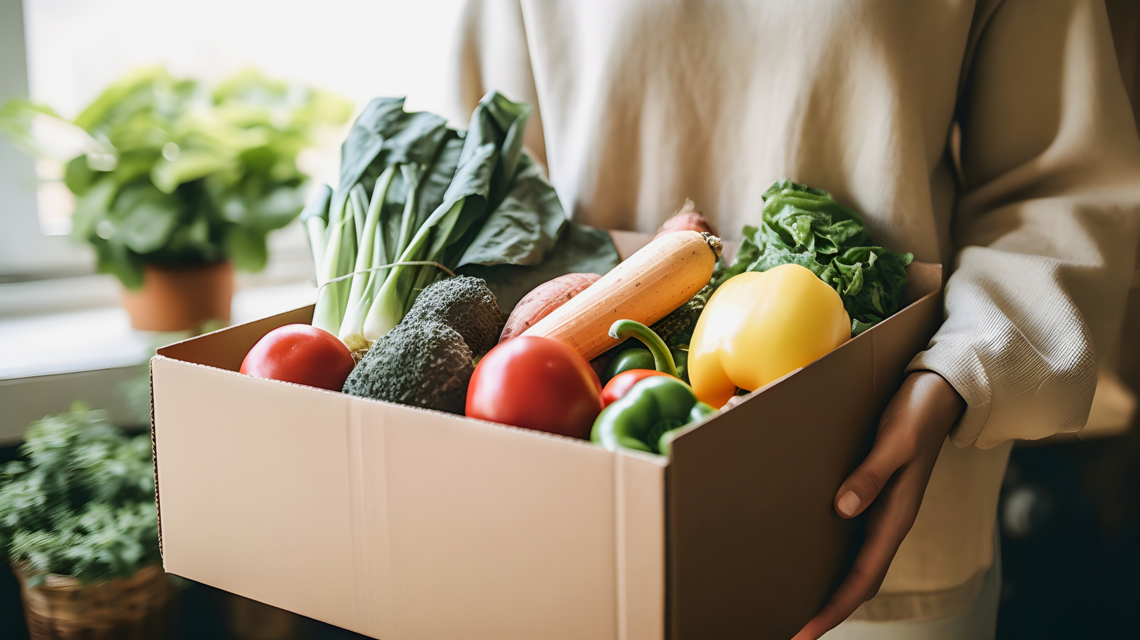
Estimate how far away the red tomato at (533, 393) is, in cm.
59.4
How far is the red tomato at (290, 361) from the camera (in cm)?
67.8
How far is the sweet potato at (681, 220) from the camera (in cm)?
92.2
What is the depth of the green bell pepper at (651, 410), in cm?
56.3
